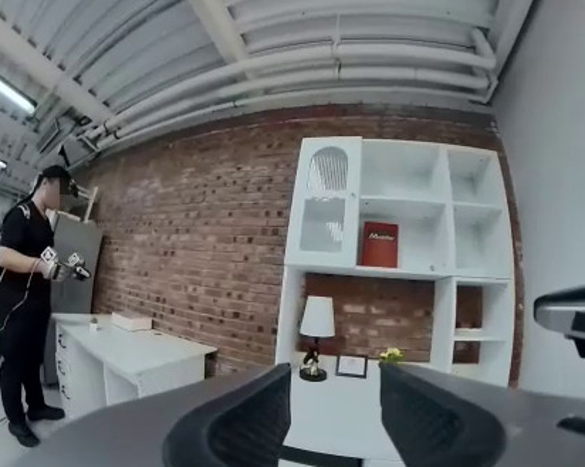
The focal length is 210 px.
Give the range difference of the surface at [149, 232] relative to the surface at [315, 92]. 0.3 metres
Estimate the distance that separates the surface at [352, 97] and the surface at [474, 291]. 1.6 metres
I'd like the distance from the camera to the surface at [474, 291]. 0.9 metres
